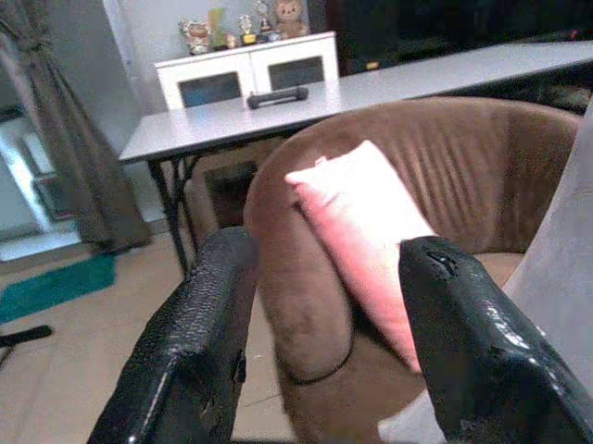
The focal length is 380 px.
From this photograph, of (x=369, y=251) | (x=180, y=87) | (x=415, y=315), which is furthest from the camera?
(x=180, y=87)

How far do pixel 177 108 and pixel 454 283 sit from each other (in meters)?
1.566

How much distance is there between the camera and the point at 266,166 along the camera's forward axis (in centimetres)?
77.7

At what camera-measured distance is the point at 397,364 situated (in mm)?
639

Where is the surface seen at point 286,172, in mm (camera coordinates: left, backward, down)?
(24, -739, -98)

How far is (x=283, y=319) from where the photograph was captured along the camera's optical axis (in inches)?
23.27

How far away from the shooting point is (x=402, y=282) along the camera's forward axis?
99 mm

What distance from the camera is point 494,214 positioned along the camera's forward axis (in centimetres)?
86.9

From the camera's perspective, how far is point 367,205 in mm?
630

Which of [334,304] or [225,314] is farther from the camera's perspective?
[334,304]

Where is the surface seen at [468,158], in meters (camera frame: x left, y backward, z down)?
(-0.386, -0.862, -0.147)

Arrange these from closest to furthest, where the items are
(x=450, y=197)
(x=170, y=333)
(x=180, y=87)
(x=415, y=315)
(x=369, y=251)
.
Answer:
(x=170, y=333)
(x=415, y=315)
(x=369, y=251)
(x=450, y=197)
(x=180, y=87)

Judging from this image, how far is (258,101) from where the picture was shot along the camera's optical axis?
3.951 ft

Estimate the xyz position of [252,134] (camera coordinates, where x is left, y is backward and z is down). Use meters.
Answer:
(0.115, -0.932, -0.217)

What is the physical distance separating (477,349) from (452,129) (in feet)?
2.964

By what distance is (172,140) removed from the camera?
971 mm

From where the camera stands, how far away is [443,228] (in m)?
0.873

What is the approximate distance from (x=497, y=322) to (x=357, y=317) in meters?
0.714

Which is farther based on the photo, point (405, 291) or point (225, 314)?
point (405, 291)

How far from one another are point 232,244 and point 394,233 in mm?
574

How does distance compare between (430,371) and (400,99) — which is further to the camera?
(400,99)

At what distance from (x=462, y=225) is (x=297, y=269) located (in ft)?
1.539

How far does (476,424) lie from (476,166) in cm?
89.1
